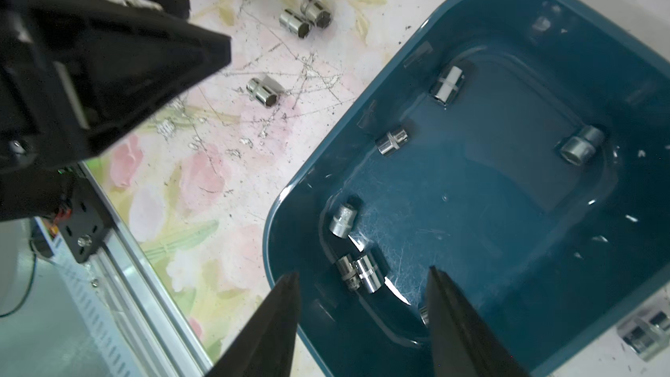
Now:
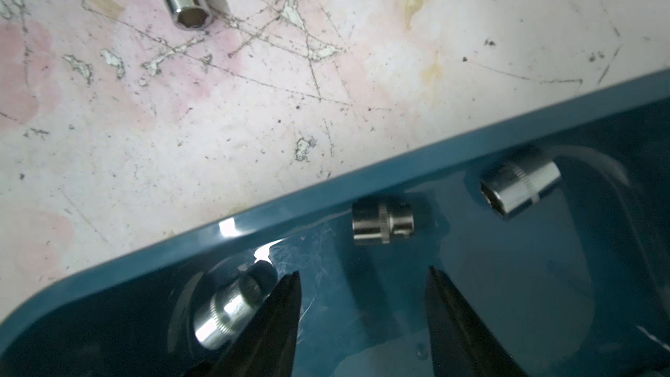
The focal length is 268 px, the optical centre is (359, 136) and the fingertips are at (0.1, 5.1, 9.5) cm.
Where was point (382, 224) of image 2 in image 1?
[391, 140]
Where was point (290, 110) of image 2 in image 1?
[330, 117]
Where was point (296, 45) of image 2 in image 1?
[319, 85]
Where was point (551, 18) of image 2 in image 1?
out of view
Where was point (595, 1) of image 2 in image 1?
out of view
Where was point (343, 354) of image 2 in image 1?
[407, 218]
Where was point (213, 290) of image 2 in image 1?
[332, 215]
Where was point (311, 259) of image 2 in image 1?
[371, 180]
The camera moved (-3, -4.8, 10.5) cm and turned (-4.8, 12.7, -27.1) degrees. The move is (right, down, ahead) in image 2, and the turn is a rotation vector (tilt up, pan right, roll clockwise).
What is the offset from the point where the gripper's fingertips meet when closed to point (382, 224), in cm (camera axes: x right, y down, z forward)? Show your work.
Same point in image 1: (391, 140)
Lens distortion: small
Without the rotation = (391, 140) rotated by (4.8, -12.7, 27.1) degrees = (333, 119)
Parallax in y = 119 - 224 = -105 px
Pixels from centre = 119 - 136 = -17 px
Depth = (focal length * move down - pixels from centre * move ahead) / parallax = (268 * (-4.8) - (-17) * 10.5) / (-105) = (-1286.4 - (-178.5)) / (-105) = -1107.9 / (-105) = 10.6 cm
Right of the camera ~ 0.9 cm
Down from the camera ~ 3.3 cm
Offset = (right, down, depth) - fingertips = (0.9, 3.3, 10.6) - (0.1, 5.1, 9.5) = (0.8, -1.8, 1.1) cm
Between the fingers? no
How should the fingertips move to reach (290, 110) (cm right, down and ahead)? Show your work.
Same point in image 1: (330, 117)
Lens distortion: small
Without the rotation = (330, 117) rotated by (4.8, -12.7, 27.1) degrees = (287, 67)
Parallax in y = 67 - 110 = -43 px
Pixels from centre = 67 - 136 = -69 px
Depth = (focal length * move down - pixels from centre * move ahead) / parallax = (268 * (-4.8) - (-69) * 10.5) / (-43) = (-1286.4 - (-724.5)) / (-43) = -561.9 / (-43) = 13.1 cm
Right of the camera = (x - centre x) * depth / focal length = (290 - 359) * 13.1 / 268 = -3.4 cm
Down from the camera = (y - centre y) * depth / focal length = (110 - 136) * 13.1 / 268 = -1.3 cm
Offset = (right, down, depth) - fingertips = (-3.4, -1.3, 13.1) - (0.1, 5.1, 9.5) = (-3.5, -6.4, 3.6) cm
Between the fingers? no
